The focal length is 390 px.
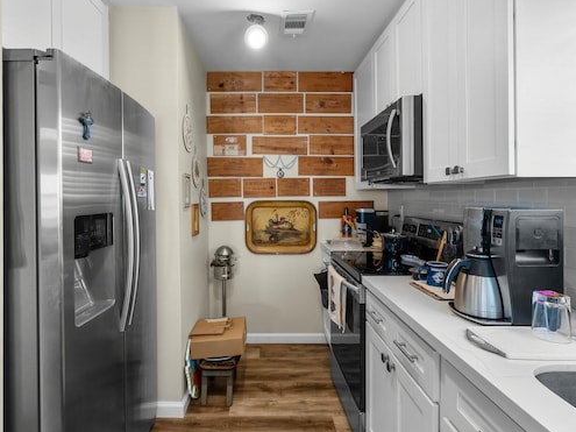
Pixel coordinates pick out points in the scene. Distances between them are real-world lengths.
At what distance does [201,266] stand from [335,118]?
5.88 feet

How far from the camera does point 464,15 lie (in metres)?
1.55

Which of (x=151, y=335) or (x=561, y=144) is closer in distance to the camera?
(x=561, y=144)

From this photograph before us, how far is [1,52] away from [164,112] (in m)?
1.23

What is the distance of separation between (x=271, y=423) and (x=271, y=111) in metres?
2.52

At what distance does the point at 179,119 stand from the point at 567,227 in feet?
6.95

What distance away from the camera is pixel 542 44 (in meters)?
1.27

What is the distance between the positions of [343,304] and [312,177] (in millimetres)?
1574

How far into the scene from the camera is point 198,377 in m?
2.66

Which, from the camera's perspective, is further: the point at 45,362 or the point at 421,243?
the point at 421,243

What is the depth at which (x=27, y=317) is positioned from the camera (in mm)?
1232

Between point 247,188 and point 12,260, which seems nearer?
point 12,260

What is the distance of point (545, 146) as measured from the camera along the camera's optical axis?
4.20 ft

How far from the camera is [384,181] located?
278 cm

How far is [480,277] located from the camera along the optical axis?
131cm

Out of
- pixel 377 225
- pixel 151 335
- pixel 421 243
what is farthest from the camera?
pixel 377 225

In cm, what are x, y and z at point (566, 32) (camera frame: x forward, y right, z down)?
(127, 92, -61)

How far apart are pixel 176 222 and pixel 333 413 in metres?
1.54

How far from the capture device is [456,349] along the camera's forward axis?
3.48ft

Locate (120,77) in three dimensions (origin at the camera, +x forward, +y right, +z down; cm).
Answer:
(241, -103, -85)

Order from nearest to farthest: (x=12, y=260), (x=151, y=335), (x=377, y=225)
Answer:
1. (x=12, y=260)
2. (x=151, y=335)
3. (x=377, y=225)

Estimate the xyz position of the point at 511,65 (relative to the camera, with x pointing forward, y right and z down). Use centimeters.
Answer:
(129, 75, -50)

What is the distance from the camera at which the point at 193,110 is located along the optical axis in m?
2.95
